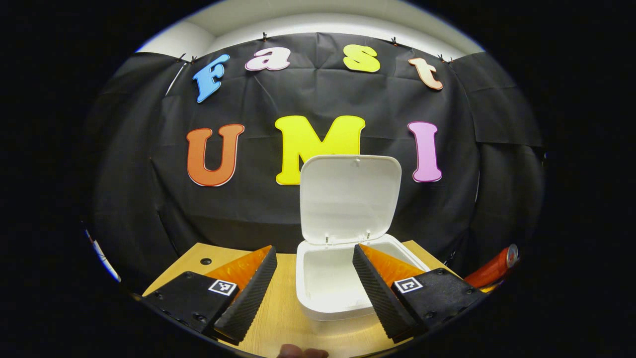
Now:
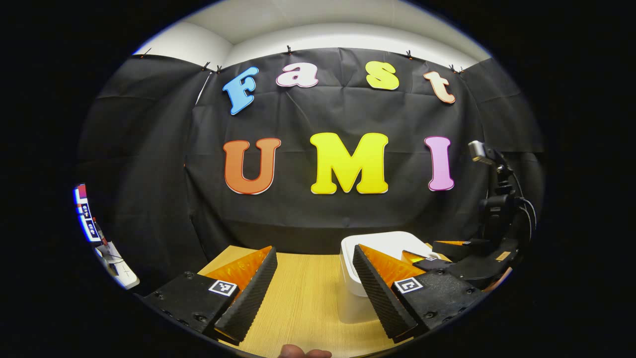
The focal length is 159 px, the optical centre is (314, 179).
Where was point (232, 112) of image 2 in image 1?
[199, 100]
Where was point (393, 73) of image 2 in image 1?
[374, 57]
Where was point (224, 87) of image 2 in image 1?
[194, 76]
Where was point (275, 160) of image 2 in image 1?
[237, 148]
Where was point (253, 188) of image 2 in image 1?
[214, 180]
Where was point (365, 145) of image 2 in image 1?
[338, 129]
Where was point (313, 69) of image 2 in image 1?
[286, 52]
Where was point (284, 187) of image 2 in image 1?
[248, 177]
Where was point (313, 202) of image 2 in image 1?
[278, 194]
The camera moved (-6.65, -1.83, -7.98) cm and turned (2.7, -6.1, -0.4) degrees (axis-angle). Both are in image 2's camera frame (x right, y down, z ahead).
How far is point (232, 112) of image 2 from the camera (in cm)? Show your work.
In image 1: (199, 100)
Lens distortion: too large to triangulate
Depth by eye ≈ 66.9 cm
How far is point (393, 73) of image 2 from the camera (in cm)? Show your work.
In image 1: (374, 57)
Lens distortion: too large to triangulate
Depth by eye ≈ 60.9 cm
